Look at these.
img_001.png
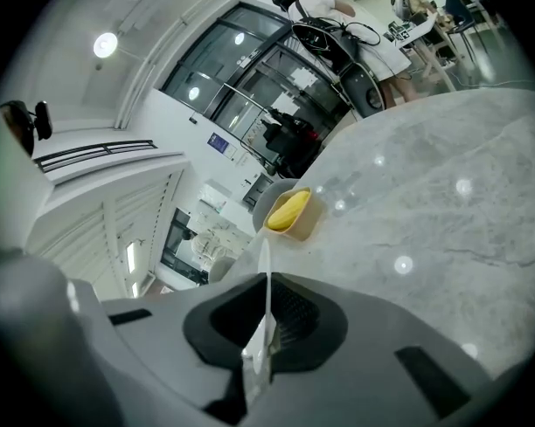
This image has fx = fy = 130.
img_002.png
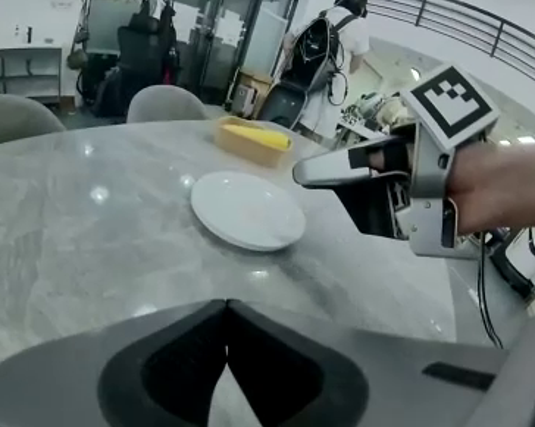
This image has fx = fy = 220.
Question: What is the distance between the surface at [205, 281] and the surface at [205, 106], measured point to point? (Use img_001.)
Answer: 5.74m

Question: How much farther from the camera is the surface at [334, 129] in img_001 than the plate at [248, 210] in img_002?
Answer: 2.27m

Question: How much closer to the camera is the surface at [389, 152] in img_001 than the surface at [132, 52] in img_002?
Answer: 1.38m

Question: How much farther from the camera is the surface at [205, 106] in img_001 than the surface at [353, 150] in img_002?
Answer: 2.28m

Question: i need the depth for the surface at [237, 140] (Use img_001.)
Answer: 2.69m

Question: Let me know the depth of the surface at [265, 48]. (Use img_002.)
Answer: 3.52m

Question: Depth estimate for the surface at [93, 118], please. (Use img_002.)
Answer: 1.84m

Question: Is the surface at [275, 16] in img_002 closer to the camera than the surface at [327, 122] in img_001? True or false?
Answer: false

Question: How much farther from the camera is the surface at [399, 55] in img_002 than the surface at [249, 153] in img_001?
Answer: 1.00m

